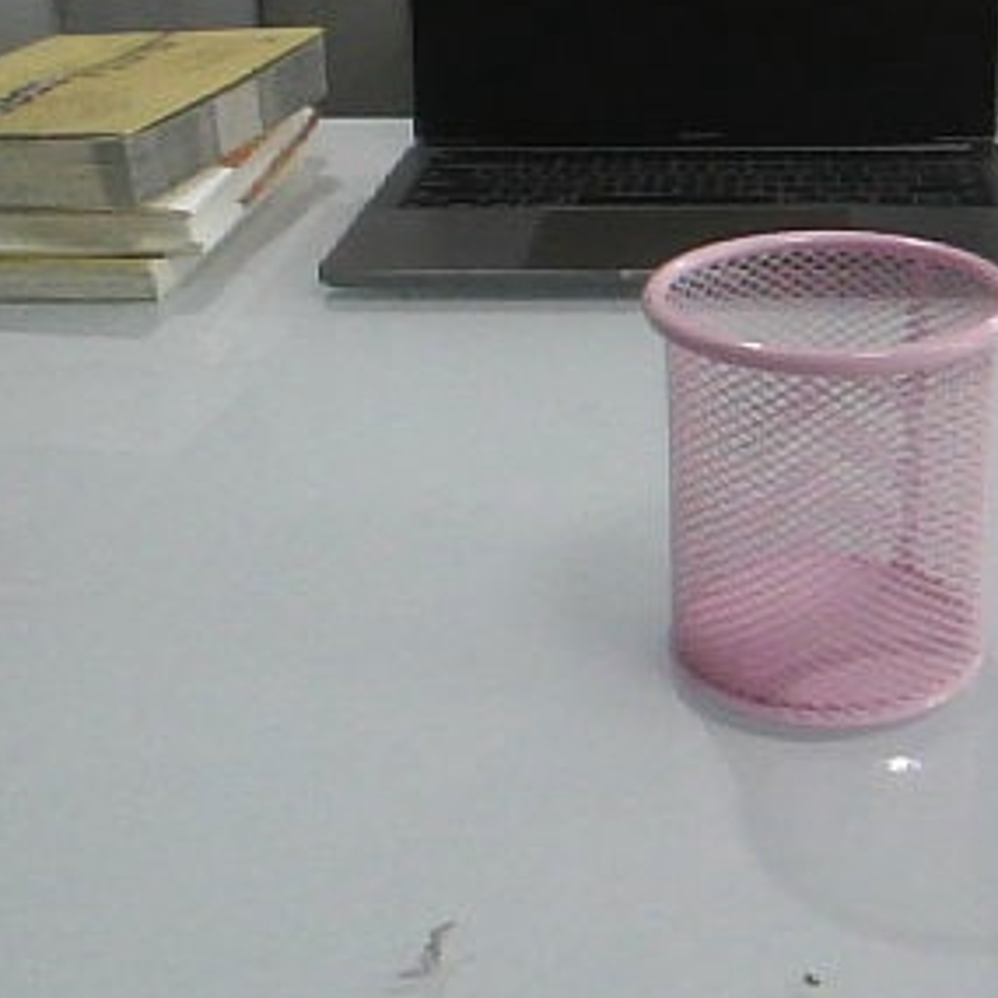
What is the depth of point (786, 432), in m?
0.385
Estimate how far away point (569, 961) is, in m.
0.343
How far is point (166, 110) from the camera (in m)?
0.713
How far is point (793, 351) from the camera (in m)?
0.373
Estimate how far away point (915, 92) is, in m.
0.878
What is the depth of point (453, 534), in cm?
51.0
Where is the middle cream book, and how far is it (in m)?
(194, 211), 0.704 m
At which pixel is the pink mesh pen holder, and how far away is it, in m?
(831, 393), 0.380 m
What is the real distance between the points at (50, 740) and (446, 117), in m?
0.531
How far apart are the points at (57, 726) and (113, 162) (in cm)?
32.7
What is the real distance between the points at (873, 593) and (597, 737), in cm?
7.6
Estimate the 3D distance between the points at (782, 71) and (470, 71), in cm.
15.9
